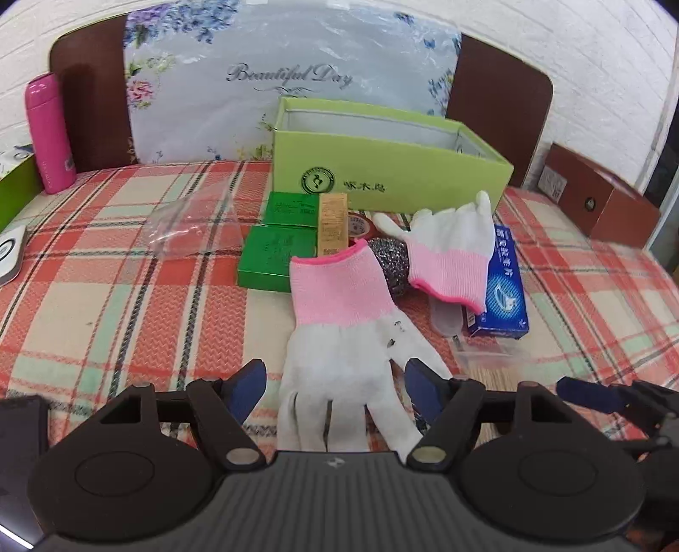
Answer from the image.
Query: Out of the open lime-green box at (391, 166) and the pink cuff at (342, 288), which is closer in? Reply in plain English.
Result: Comparing the open lime-green box at (391, 166) and the pink cuff at (342, 288), the smaller distance from the camera belongs to the pink cuff.
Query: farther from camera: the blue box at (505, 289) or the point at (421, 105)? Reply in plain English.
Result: Depth comparison of the blue box at (505, 289) and the point at (421, 105): the farther is the point at (421, 105).
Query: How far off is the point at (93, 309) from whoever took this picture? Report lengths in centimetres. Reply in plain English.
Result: The photo places the point at (93, 309) at a depth of 20.4 cm.
